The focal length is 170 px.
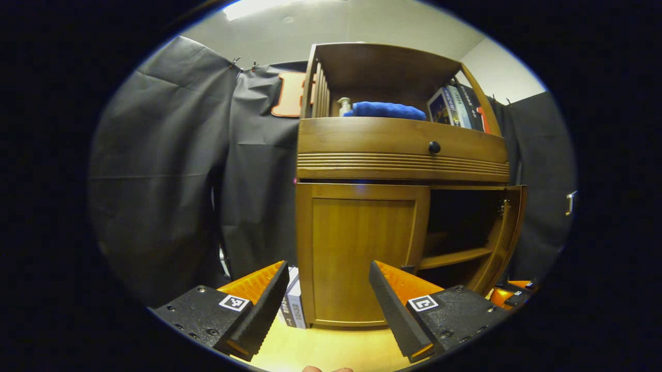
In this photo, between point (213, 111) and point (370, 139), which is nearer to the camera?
point (370, 139)

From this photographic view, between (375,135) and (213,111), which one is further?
(213,111)

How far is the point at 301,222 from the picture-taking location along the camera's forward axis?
31.5 centimetres

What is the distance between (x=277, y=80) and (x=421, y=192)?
0.89m

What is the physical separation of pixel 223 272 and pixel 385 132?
0.83 metres

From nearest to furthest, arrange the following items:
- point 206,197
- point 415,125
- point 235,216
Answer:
point 415,125
point 206,197
point 235,216

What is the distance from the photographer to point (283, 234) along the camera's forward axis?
69.1cm

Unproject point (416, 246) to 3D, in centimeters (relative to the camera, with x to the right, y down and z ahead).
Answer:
(17.8, 14.2, 29.7)

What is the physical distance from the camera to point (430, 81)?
48.3cm

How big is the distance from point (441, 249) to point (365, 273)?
246mm

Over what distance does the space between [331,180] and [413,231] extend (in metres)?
0.20

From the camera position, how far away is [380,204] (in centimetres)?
30.3

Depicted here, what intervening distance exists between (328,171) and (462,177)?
0.28 m

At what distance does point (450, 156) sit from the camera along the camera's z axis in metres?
0.28

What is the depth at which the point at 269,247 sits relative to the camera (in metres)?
0.66

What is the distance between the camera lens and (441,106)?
0.46m

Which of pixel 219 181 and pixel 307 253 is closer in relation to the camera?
pixel 307 253

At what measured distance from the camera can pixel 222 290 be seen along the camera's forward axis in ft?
0.24

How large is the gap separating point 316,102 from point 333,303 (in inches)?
26.03

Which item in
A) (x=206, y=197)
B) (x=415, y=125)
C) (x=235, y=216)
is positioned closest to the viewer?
(x=415, y=125)

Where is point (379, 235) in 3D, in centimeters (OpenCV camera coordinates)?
(9.6, 10.9, 30.7)

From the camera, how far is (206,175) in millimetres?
449

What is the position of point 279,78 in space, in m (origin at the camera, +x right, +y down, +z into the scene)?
(-0.281, -0.659, 0.668)
